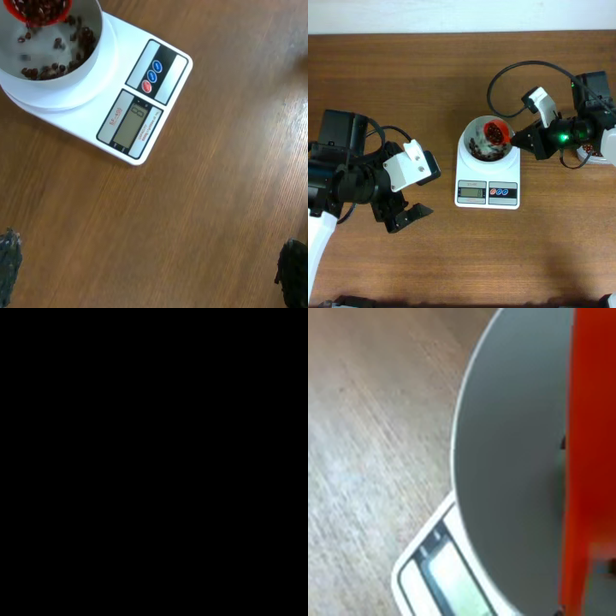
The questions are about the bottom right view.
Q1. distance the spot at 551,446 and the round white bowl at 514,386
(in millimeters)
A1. 23

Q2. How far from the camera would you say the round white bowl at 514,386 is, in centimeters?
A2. 19.6

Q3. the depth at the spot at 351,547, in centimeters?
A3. 33.8

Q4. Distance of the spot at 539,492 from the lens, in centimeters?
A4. 19.7

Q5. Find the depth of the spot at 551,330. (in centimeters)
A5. 19.4

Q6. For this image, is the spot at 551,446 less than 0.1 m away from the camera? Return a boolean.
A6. False

